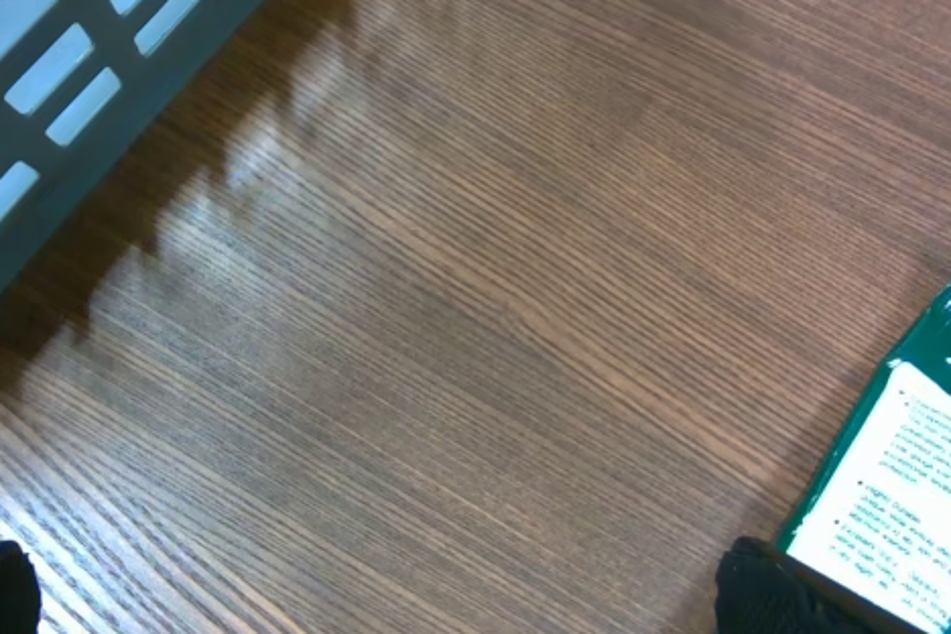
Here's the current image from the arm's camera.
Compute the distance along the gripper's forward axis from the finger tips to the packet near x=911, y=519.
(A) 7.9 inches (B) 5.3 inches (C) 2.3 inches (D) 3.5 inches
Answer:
(D) 3.5 inches
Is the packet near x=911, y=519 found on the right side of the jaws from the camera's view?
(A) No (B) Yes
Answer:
(B) Yes
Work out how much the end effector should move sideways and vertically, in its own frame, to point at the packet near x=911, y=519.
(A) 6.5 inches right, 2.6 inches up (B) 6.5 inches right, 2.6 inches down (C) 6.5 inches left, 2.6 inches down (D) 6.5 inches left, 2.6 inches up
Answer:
(B) 6.5 inches right, 2.6 inches down
